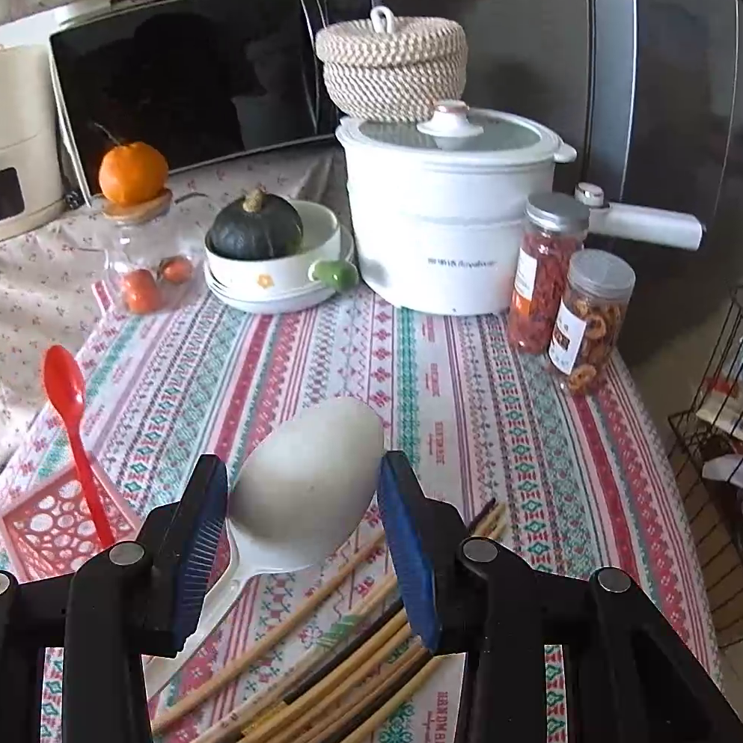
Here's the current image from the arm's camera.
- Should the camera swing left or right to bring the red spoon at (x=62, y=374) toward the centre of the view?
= left
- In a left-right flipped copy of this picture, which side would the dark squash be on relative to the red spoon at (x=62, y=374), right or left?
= left
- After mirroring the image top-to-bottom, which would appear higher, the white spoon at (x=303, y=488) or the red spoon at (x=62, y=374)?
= the white spoon
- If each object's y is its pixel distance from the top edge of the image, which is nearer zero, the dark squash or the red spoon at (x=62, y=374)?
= the dark squash
